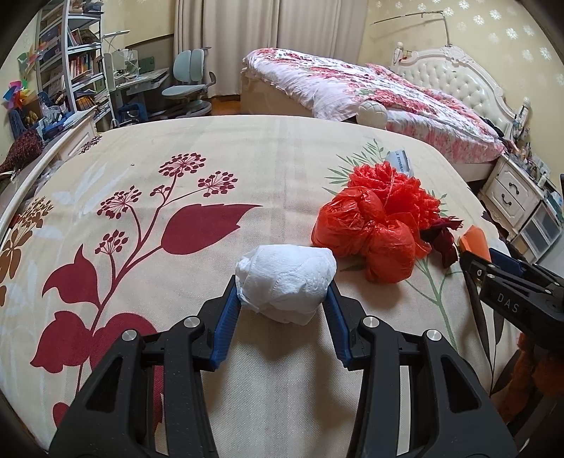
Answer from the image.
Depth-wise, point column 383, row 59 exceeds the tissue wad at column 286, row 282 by two hundred eight centimetres.
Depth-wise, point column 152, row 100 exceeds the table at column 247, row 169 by one hundred seventy-one centimetres.
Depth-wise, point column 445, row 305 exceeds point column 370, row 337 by six centimetres.
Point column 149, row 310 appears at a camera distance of twelve centimetres.
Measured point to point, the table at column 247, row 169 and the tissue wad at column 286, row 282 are sixteen centimetres apart.
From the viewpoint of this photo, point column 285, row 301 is nine centimetres away.
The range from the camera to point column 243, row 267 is ten centimetres.
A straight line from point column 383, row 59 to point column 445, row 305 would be three hundred forty-seven centimetres long.
